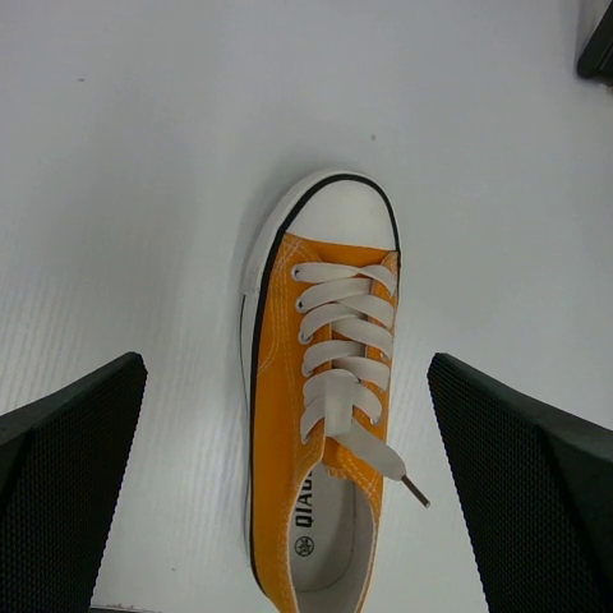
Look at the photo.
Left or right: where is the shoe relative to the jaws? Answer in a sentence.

Horizontally, the shoe is offset from the gripper to the right.

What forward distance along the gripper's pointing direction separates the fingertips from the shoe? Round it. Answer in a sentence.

The forward offset of the shoe from the gripper's fingertips along the gripper's axis is 9 centimeters.

